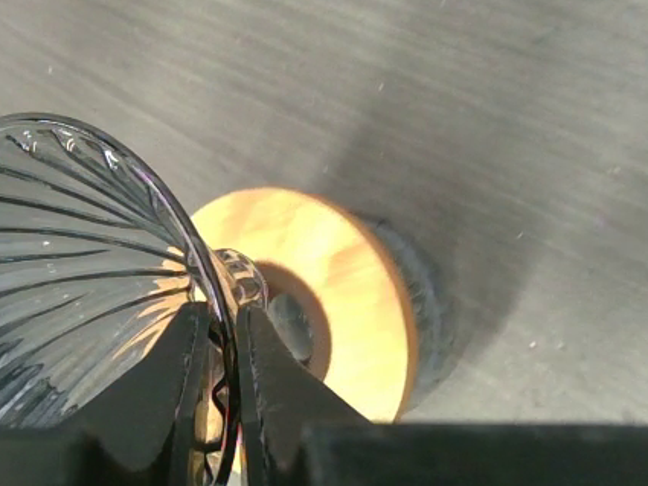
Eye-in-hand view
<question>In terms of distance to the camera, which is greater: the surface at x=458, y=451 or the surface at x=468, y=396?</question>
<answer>the surface at x=468, y=396</answer>
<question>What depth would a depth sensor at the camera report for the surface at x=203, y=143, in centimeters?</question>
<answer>40.4 centimeters</answer>
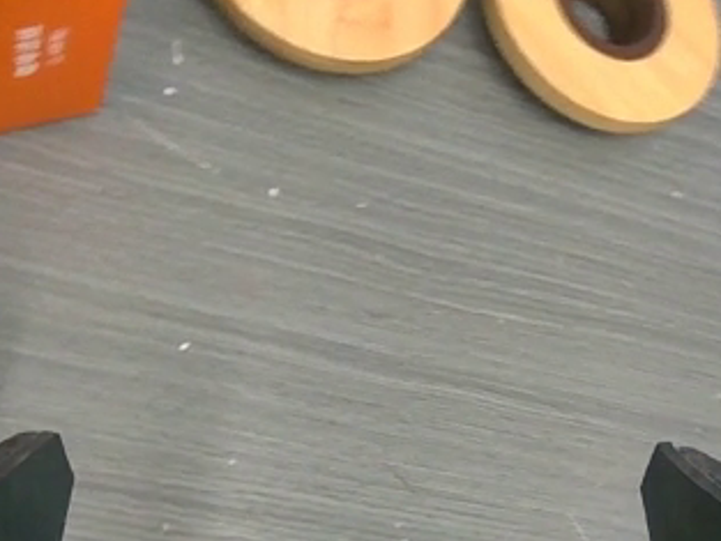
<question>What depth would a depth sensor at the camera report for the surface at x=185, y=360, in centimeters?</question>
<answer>36.2 centimeters</answer>
